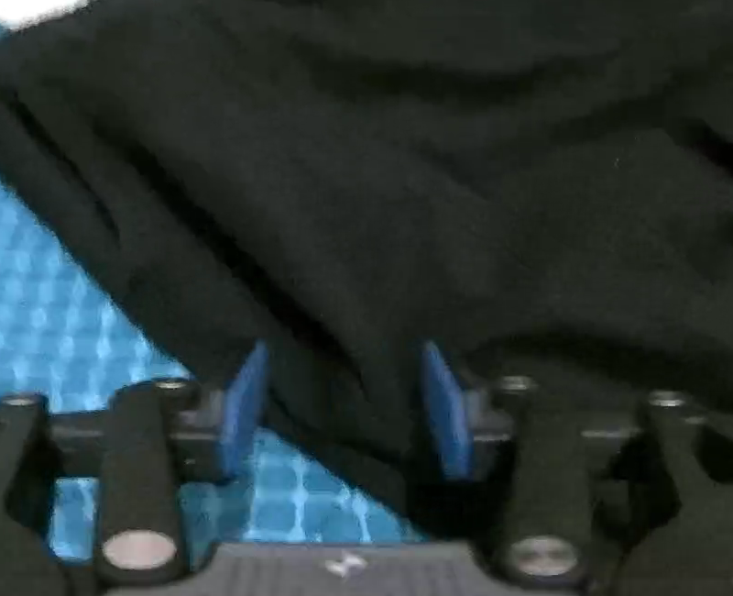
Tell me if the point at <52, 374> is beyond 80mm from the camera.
Yes.
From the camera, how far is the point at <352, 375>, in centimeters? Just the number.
18.4
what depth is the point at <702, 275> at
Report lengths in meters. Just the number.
0.200
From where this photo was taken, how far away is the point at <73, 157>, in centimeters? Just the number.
21.9
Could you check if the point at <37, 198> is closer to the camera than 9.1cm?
No.
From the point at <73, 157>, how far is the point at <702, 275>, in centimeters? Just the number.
21.4
